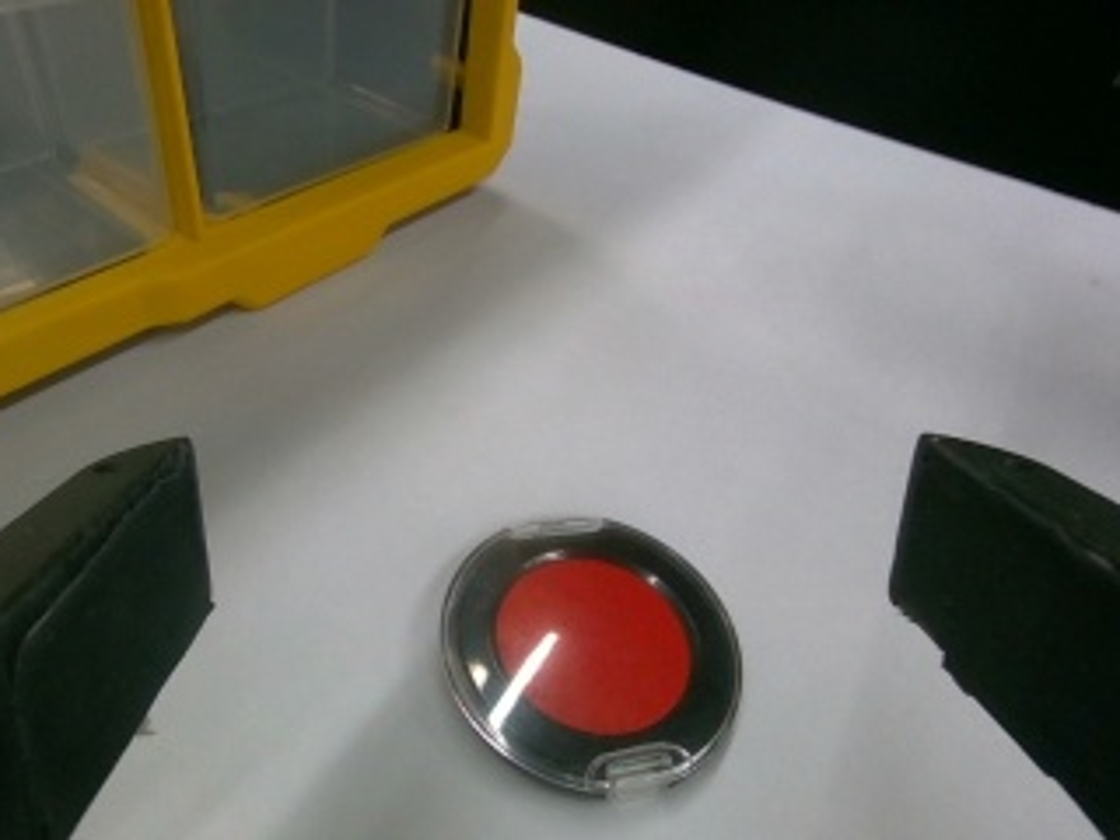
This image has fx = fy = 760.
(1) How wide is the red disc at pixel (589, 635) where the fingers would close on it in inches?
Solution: 1.6 inches
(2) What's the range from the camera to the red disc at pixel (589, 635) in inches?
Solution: 6.2 inches
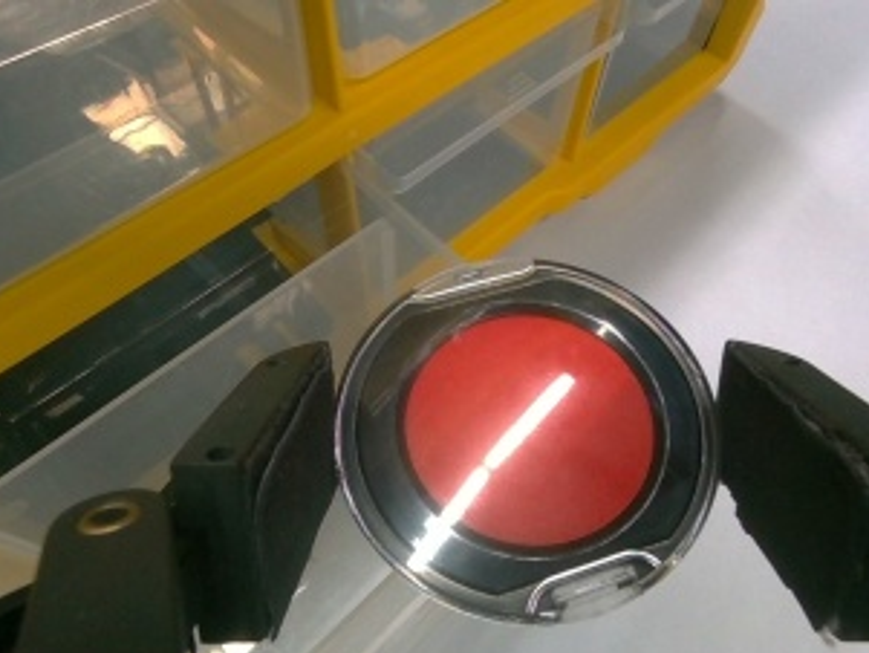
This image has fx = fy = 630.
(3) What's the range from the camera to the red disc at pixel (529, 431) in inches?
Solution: 3.5 inches
